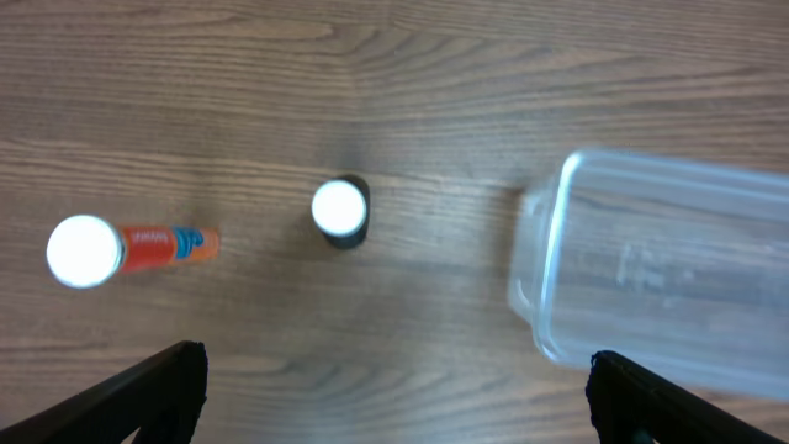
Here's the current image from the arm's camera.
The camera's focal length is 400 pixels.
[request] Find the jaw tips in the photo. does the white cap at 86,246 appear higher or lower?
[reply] Higher.
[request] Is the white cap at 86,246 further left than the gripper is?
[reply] Yes.
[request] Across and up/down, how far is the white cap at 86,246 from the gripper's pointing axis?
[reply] Left by 15.3 cm, then down by 2.5 cm.
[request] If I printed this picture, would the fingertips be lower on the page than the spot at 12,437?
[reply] No.
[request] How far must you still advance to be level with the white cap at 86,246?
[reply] 10.0 cm.
